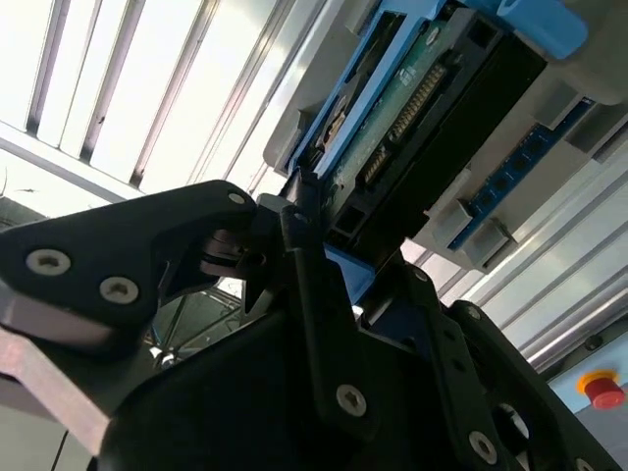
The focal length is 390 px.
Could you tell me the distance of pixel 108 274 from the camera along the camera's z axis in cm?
6.9

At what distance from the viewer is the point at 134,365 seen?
0.219 ft

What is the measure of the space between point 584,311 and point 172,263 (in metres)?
0.411

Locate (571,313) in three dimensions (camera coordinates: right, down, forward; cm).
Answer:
(25.0, 7.7, 37.2)

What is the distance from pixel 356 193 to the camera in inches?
4.58

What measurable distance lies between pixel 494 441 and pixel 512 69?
0.278 ft

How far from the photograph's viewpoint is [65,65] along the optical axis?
0.865 feet

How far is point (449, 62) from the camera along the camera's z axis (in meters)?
0.099

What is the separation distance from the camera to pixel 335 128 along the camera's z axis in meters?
0.175

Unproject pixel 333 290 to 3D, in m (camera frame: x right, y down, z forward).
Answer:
(0.005, 0.013, 0.089)

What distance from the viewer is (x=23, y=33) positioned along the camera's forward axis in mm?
254

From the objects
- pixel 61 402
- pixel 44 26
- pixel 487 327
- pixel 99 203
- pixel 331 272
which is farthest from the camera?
pixel 99 203

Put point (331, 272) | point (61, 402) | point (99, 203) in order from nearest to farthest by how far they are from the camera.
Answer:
point (61, 402)
point (331, 272)
point (99, 203)

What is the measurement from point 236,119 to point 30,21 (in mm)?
143

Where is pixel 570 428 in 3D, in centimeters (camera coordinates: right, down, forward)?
(5.9, 4.5, 8.8)

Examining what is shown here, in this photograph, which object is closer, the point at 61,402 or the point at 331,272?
the point at 61,402

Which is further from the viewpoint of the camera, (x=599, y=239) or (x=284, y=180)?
(x=599, y=239)

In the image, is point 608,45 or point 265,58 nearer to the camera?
point 608,45

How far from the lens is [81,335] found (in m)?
0.062

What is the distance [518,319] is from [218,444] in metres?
0.390

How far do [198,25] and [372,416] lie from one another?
0.857 feet

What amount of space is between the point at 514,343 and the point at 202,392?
41.0 cm

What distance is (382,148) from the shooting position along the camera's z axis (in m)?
0.113
